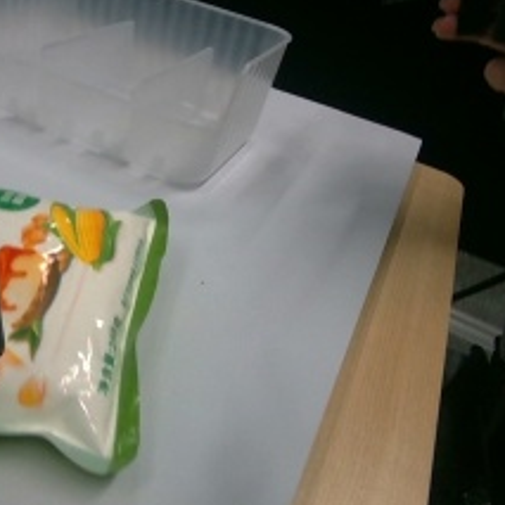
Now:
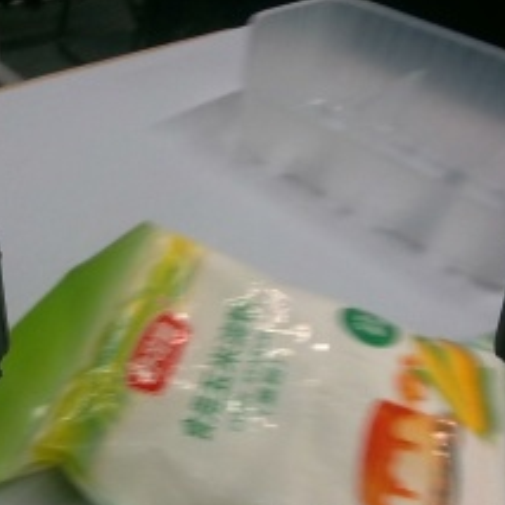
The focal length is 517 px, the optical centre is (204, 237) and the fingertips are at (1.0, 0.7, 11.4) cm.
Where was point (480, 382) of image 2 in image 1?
[104, 229]
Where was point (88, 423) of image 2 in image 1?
out of view
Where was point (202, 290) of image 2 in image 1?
out of view
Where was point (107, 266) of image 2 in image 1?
out of view
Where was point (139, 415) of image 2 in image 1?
out of view
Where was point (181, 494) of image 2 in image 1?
out of view
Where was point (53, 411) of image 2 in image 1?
out of view
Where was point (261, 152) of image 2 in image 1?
out of view
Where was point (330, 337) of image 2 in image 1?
out of view
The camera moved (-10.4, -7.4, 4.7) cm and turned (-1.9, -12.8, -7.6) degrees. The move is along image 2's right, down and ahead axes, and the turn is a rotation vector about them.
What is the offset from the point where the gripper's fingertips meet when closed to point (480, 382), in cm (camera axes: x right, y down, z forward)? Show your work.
Match in image 1: (104, 229)
Lens distortion: small
Corrected for the turn = (104, 229) rotated by (1.9, 12.8, 7.6) degrees = (223, 207)
Parallax in x = 223 - 480 = -257 px
Pixels from centre = 223 - 204 = 19 px
Depth = (focal length * move right - pixels from centre * move ahead) / parallax = (517 * (-10.4) - 19 * 4.7) / (-257) = (-5376.8 - 89.3) / (-257) = -5466.1 / (-257) = 21.3 cm
Right of the camera ~ 11.5 cm
Down from the camera ~ 6.1 cm
From the fingertips = (right, down, depth) - fingertips = (11.5, 6.1, 21.3) - (1.0, 0.7, 11.4) = (10.5, 5.4, 9.9) cm
Between the fingers? no
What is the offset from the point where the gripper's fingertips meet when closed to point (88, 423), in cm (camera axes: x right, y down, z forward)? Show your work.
Match in image 1: out of view, so can't triangulate
Estimated depth ~ 18.1 cm
Right of the camera = (x - centre x) * depth / focal length = (88 - 204) * 18.1 / 517 = -4.1 cm
Down from the camera = (y - centre y) * depth / focal length = (423 - 237) * 18.1 / 517 = 6.5 cm
From the fingertips = (right, down, depth) - fingertips = (-4.1, 6.5, 18.1) - (1.0, 0.7, 11.4) = (-5.1, 5.8, 6.7) cm
Between the fingers? no
